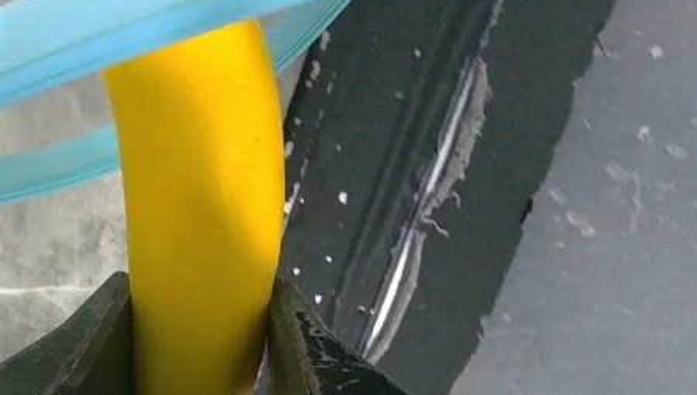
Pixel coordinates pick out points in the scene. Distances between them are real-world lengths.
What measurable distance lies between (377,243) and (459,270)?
0.040m

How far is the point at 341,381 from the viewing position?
8.7cm

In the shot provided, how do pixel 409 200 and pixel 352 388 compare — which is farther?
pixel 409 200

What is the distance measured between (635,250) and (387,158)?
14.0 centimetres

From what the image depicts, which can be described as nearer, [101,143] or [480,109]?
[101,143]

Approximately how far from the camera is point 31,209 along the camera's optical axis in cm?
20.5

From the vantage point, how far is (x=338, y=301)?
265mm

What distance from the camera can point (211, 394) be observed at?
13.0 centimetres

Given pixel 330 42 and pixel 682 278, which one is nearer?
pixel 330 42

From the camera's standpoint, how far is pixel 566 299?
1.039 feet

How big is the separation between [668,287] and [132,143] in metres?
0.305

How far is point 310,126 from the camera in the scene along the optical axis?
0.240 meters

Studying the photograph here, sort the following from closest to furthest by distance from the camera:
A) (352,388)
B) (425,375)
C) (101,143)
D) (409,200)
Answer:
1. (352,388)
2. (101,143)
3. (409,200)
4. (425,375)

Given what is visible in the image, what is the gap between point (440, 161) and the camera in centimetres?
26.5

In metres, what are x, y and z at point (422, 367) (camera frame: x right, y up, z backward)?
(0.030, -0.072, -0.290)

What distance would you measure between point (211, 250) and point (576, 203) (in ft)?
0.723

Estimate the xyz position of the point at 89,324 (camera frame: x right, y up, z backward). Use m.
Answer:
(-0.042, -0.021, -0.103)

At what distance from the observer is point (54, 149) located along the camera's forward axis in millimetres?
202

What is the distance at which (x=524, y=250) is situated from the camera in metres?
0.296

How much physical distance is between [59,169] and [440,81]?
0.140 meters

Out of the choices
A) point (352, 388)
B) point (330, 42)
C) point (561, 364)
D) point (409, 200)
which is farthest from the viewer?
point (561, 364)

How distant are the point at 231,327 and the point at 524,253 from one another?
0.196m

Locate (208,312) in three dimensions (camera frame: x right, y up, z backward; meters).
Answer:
(-0.026, -0.021, -0.122)
